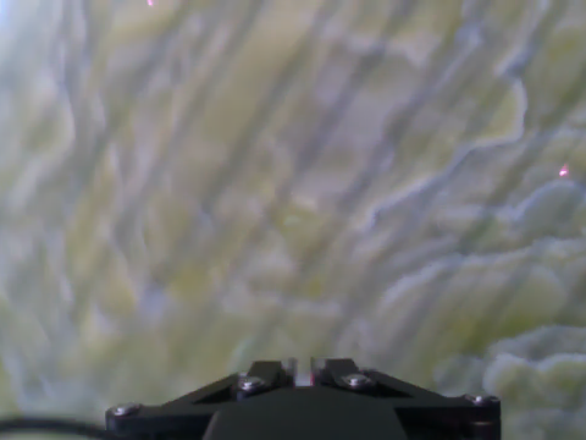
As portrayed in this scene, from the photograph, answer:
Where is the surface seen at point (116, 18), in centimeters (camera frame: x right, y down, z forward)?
(-11.8, -13.4, 37.3)

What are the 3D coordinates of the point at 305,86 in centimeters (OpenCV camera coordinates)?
(0.9, -9.0, 37.1)

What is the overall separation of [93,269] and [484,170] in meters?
0.277

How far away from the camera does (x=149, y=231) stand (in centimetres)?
38.6

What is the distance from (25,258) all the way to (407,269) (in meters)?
0.265

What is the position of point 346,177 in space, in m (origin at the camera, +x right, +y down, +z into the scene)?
(0.036, -0.029, 0.375)

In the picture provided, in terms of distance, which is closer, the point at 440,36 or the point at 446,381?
the point at 440,36

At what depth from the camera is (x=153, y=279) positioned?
389 mm

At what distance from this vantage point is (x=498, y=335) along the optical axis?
38.0 cm

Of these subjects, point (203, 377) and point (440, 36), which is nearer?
point (440, 36)

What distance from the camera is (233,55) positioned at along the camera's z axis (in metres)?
0.371

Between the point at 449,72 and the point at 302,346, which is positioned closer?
the point at 449,72

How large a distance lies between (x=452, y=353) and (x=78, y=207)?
27.8 centimetres

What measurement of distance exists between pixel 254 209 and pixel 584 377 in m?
0.256

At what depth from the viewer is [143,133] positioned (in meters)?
0.380

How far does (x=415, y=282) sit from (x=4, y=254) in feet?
0.939

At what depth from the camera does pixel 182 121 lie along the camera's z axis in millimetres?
378

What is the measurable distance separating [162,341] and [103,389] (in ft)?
0.181

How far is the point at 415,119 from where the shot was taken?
36.8cm

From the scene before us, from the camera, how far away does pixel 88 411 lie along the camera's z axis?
0.401 m

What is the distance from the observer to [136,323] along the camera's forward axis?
393mm
